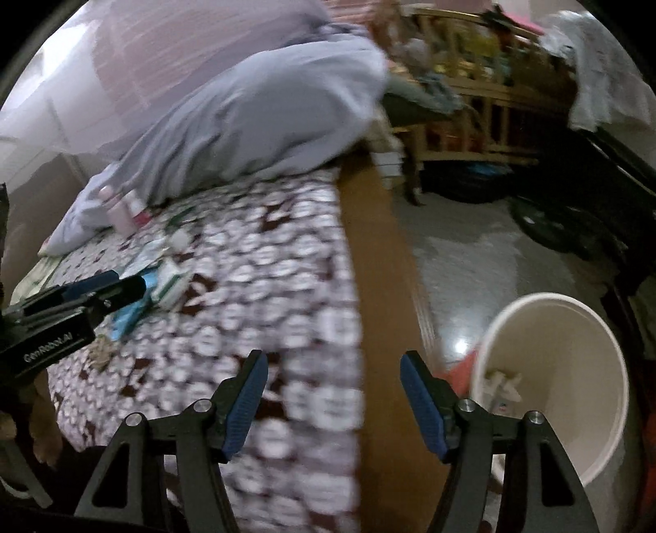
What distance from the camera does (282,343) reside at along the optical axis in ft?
0.638

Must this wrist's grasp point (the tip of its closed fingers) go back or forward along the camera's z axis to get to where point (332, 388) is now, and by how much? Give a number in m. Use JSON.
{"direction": "forward", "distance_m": 0.025}

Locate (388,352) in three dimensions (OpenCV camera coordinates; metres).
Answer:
(0.043, 0.046, 0.183)

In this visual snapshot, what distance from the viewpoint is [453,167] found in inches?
33.47

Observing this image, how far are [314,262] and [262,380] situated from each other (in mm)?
160

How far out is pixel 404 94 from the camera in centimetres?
31.2

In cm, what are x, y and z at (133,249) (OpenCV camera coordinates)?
(-46.3, -9.9, 45.9)

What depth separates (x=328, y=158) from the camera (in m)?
0.316

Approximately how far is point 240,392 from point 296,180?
330mm

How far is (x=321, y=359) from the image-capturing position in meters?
0.165

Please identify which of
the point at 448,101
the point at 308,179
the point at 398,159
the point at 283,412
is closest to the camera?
the point at 283,412

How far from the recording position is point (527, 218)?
76.5cm

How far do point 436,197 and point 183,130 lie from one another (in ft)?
3.226

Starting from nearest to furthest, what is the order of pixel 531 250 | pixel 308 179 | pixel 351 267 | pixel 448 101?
1. pixel 351 267
2. pixel 308 179
3. pixel 448 101
4. pixel 531 250

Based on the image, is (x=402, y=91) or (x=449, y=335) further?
(x=449, y=335)

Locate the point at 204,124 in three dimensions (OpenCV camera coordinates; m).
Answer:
(-0.202, -0.268, 0.306)

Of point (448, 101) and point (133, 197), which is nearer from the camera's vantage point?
point (133, 197)

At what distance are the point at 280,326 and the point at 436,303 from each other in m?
0.604

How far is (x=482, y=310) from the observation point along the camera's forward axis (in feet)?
2.113

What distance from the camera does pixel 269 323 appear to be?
0.212 metres

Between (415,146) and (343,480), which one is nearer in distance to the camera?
(343,480)

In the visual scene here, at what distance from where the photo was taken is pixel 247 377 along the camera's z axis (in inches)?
3.70

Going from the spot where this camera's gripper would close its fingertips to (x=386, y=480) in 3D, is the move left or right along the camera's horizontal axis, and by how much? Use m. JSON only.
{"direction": "right", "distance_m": 0.034}

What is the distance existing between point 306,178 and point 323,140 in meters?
0.062

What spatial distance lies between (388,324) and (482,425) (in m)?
0.137

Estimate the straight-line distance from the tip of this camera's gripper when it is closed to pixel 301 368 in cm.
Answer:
5.5

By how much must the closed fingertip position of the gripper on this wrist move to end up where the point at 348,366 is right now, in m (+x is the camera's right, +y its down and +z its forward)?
(0.011, 0.013, 0.034)
